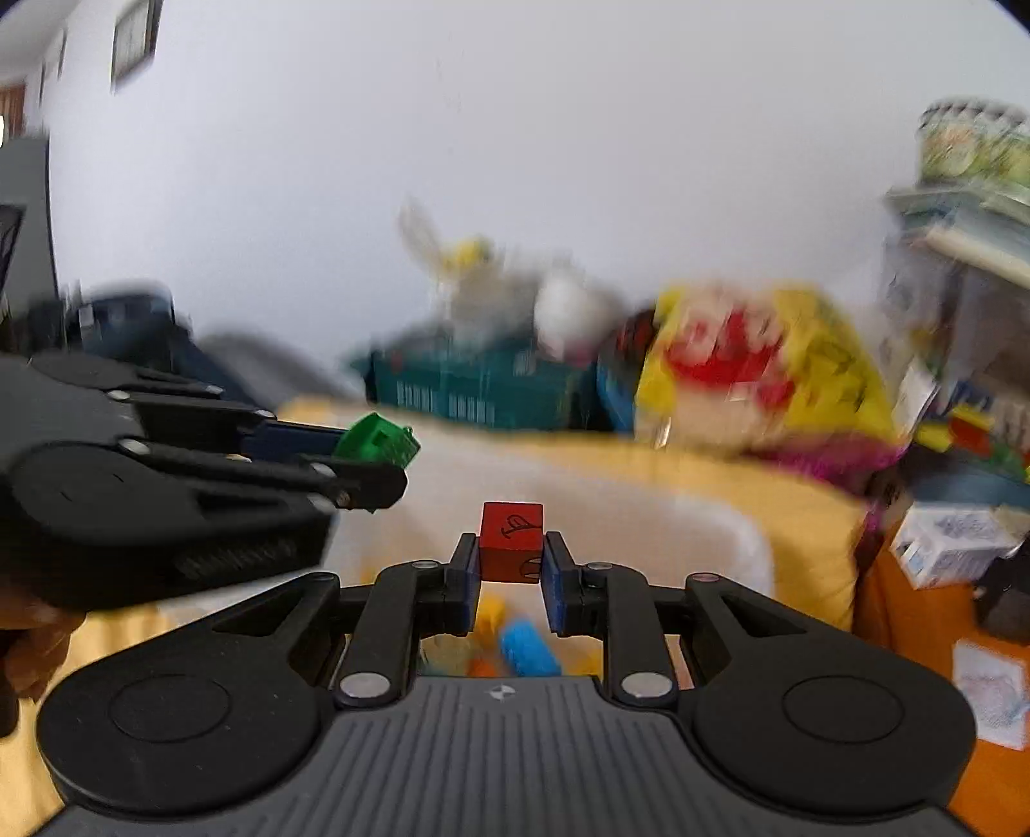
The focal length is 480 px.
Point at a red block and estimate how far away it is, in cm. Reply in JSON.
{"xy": [511, 543], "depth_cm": 13.3}
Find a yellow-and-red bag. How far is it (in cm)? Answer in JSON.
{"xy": [760, 374], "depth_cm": 35.0}
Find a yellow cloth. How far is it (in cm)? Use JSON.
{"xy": [792, 509], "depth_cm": 29.9}
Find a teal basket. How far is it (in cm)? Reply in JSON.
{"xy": [477, 387], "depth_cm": 52.7}
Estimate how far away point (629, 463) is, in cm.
42.1
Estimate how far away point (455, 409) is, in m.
0.547
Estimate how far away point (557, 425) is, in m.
0.503
